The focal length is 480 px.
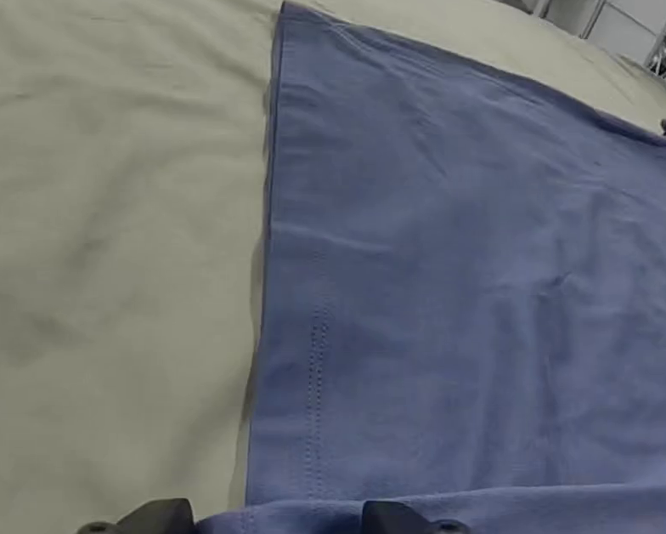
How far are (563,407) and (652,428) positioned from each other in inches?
2.11

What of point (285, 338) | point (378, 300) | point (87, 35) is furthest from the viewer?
point (87, 35)

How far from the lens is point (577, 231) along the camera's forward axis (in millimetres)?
263

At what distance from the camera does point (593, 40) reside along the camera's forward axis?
298.9 centimetres

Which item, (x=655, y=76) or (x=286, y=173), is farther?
(x=655, y=76)

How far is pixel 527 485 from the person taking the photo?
0.460 feet

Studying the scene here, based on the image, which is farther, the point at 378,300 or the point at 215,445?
the point at 378,300

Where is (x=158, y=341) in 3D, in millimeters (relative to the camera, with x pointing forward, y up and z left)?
(136, -22, 52)

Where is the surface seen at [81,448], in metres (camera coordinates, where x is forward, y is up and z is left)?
(0.106, -0.046, 0.064)

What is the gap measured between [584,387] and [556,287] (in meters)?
0.053

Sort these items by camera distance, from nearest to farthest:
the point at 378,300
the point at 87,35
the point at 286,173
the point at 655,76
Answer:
1. the point at 378,300
2. the point at 286,173
3. the point at 87,35
4. the point at 655,76

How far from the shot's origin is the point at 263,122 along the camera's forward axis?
24.4cm

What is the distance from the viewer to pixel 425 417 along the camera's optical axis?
14.5 centimetres

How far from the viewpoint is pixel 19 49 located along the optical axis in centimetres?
25.1

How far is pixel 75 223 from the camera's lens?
0.159m

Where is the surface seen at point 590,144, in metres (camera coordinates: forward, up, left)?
(0.395, 0.113, -0.236)

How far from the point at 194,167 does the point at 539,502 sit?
186 millimetres

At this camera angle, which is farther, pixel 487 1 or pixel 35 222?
pixel 487 1

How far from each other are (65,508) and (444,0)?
841 millimetres

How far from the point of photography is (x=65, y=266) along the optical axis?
0.144m

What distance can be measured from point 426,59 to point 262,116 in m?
0.220

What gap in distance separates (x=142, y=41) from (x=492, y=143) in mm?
247

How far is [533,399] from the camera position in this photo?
0.163 metres
